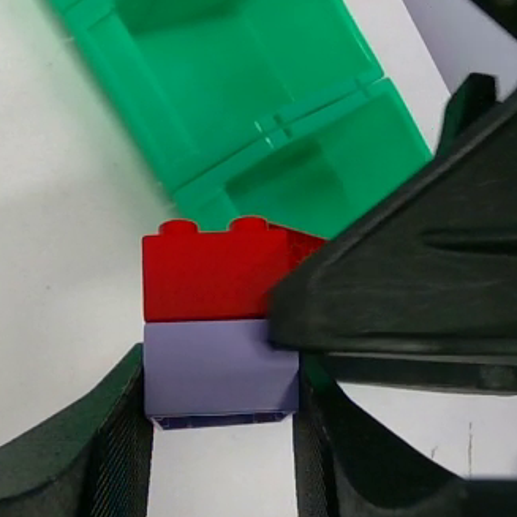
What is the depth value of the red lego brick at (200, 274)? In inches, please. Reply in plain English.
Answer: The red lego brick at (200, 274) sits 5.2 inches from the camera.
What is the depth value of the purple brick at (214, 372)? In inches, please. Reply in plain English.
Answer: The purple brick at (214, 372) sits 5.1 inches from the camera.
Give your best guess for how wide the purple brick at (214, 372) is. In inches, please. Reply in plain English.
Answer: The purple brick at (214, 372) is approximately 0.8 inches in width.
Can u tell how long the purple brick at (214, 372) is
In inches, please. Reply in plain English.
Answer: The maximum extent of the purple brick at (214, 372) is roughly 1.2 inches.
